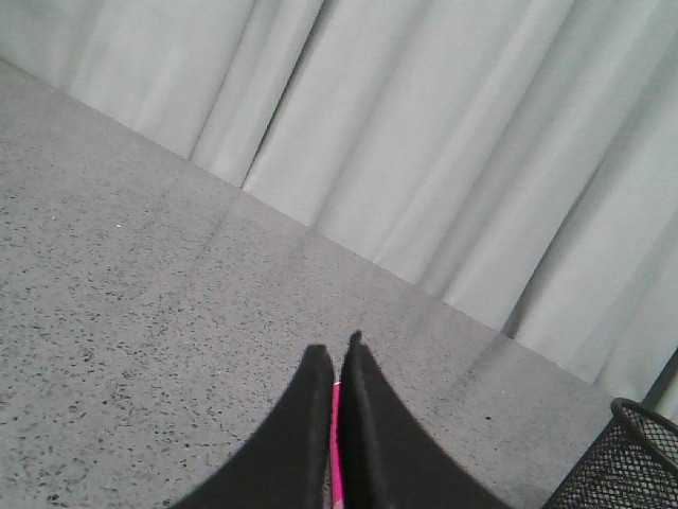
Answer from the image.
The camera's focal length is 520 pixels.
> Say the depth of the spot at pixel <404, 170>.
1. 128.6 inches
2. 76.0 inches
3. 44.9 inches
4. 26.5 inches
4
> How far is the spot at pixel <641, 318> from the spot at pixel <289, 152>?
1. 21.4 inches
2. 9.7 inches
1
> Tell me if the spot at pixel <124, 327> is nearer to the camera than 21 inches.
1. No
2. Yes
2
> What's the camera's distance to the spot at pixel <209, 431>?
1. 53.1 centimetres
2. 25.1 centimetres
2
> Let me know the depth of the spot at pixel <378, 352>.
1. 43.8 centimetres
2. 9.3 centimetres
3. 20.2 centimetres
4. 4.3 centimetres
1
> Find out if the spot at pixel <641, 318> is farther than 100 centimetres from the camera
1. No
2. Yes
1
